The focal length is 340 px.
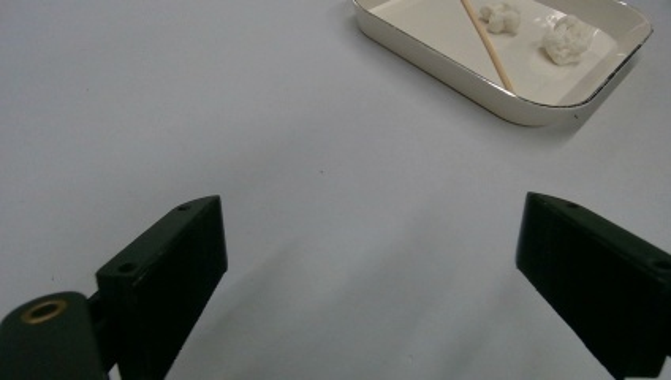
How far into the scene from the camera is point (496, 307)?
0.12 metres

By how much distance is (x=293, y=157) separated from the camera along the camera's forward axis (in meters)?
0.15

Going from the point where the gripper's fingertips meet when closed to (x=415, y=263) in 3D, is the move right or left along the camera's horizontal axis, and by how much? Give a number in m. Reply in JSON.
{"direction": "right", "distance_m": 0.020}

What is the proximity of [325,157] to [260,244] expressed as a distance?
1.97 inches

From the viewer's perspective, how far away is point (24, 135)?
15.1cm

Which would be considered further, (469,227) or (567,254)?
(469,227)

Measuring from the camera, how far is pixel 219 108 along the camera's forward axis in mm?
170

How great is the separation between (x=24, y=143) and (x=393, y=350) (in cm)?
17.5

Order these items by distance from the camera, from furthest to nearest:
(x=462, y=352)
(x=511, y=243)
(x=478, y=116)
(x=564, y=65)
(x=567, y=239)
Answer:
1. (x=564, y=65)
2. (x=478, y=116)
3. (x=511, y=243)
4. (x=462, y=352)
5. (x=567, y=239)

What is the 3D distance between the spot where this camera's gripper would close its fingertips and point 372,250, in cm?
2.3

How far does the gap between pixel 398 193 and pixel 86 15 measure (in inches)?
8.64

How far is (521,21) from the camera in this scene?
0.774 ft

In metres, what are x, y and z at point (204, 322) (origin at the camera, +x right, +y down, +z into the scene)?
(-0.042, 0.043, 0.111)

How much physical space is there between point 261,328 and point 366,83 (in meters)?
0.14

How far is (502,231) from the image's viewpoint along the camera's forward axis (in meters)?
0.14

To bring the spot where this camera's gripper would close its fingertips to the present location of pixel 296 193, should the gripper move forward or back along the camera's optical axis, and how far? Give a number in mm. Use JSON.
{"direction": "forward", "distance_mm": 29}

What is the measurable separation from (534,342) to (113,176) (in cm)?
17.1

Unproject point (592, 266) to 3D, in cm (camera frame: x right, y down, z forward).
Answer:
(5.2, 1.6, 6.9)

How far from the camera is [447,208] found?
144 millimetres

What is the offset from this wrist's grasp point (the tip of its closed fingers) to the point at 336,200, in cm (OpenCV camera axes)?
(-0.9, -0.3, 2.9)

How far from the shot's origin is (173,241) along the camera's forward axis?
0.230 ft

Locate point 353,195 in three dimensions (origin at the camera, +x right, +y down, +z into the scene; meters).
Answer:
(0.007, 0.002, 0.144)

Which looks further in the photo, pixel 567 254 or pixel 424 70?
pixel 424 70

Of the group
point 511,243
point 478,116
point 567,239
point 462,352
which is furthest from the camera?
point 478,116

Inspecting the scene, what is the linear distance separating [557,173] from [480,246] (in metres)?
0.06

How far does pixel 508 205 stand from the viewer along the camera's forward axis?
0.481ft
